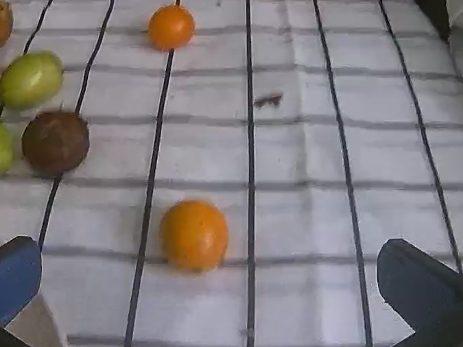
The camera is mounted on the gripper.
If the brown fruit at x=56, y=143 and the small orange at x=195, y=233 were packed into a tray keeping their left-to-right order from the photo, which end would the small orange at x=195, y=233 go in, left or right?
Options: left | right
right
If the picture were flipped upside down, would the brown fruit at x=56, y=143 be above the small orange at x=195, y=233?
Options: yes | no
no
